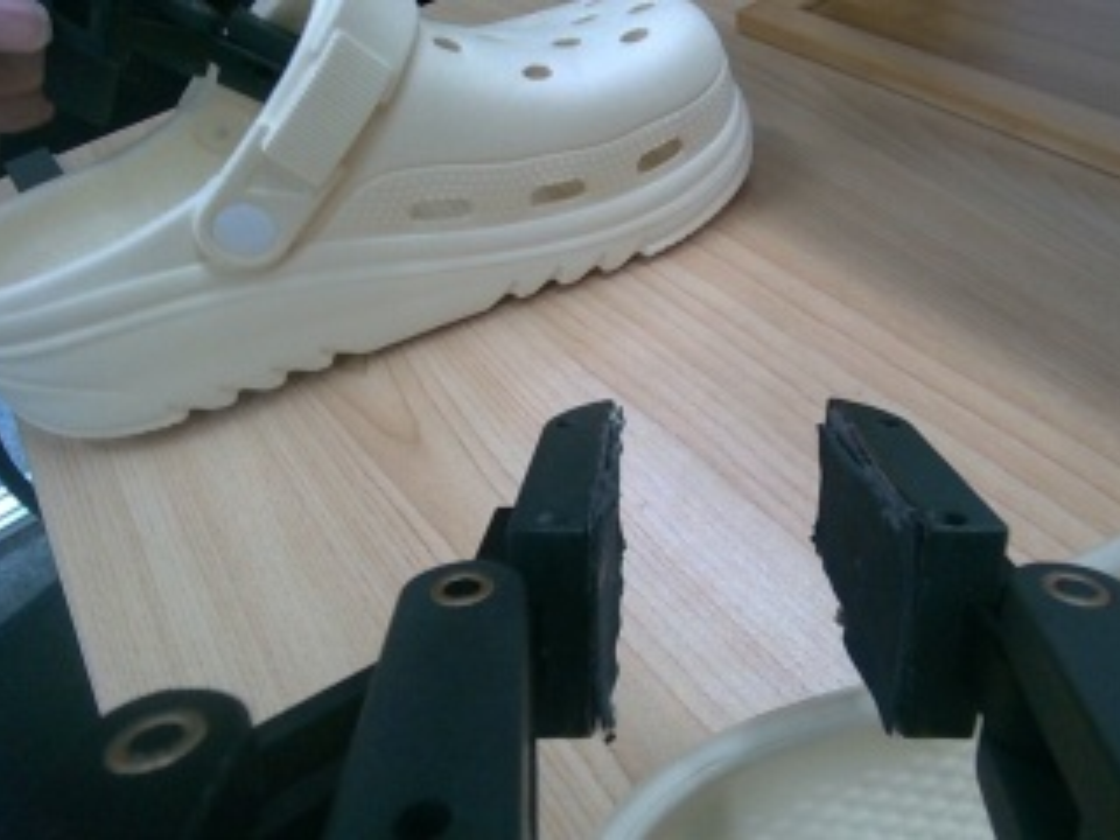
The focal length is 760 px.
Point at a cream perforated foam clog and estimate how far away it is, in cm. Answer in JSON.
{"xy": [460, 166], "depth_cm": 21.9}
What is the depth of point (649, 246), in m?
0.265
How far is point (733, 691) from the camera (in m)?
0.171
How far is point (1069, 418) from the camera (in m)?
0.207
